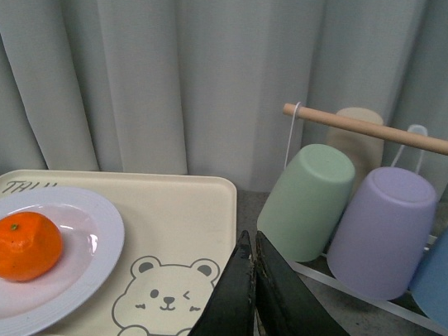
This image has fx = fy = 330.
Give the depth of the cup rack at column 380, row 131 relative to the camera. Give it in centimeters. 34.3 cm or so.
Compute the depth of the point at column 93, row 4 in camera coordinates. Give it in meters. The camera is 0.398 m from the point at column 93, row 4.
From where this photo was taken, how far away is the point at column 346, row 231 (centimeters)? The point at column 346, row 231 sits about 30.1 cm away.
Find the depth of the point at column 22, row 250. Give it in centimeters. 34.1 cm, roughly.
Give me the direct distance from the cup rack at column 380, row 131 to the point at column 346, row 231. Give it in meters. They're about 0.116 m apart.
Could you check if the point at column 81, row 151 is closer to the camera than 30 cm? No.
